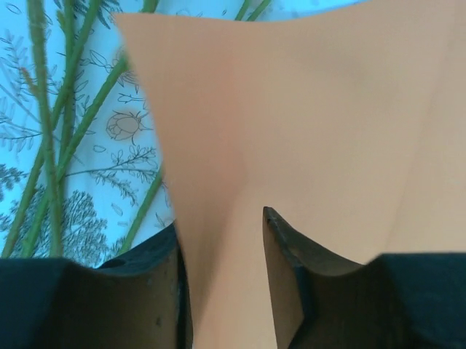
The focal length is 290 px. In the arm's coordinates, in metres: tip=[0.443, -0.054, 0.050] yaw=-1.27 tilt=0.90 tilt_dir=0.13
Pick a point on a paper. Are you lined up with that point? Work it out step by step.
Paper: at (325, 119)
Spot straight below the gripper: (222, 204)
Gap right in the picture ≈ 0.071 m
Gap up in the picture ≈ 0.057 m
Picture right, in the arm's axes = (cos(yaw), sin(yaw)) = (cos(-1.27), sin(-1.27)) = (0.296, -0.955)
Picture up, in the arm's axes = (-sin(yaw), cos(yaw)) = (0.955, 0.296)
Move = gap right × picture right + gap up × picture up = 0.071 × (0.296, -0.955) + 0.057 × (0.955, 0.296) = (0.075, -0.051) m
Target = tip + move = (0.443, -0.054) + (0.075, -0.051) = (0.518, -0.105) m
Length of the move = √(0.075² + (-0.051)²) = 0.091 m
Lined up (within 0.02 m)? 0.091 ≥ 0.02, so no
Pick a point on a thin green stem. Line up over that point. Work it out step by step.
Thin green stem: at (36, 14)
Spot straight below the gripper: (222, 204)
Gap right in the picture ≈ -0.109 m
Gap up in the picture ≈ 0.113 m
Picture right, in the arm's axes = (cos(yaw), sin(yaw)) = (cos(-1.27), sin(-1.27)) = (0.296, -0.955)
Picture up, in the arm's axes = (-sin(yaw), cos(yaw)) = (0.955, 0.296)
Move = gap right × picture right + gap up × picture up = -0.109 × (0.296, -0.955) + 0.113 × (0.955, 0.296) = (0.076, 0.138) m
Target = tip + move = (0.443, -0.054) + (0.076, 0.138) = (0.519, 0.084) m
Length of the move = √(0.076² + 0.138²) = 0.158 m
Lined up before the move (within 0.02 m)? 0.158 ≥ 0.02, so no
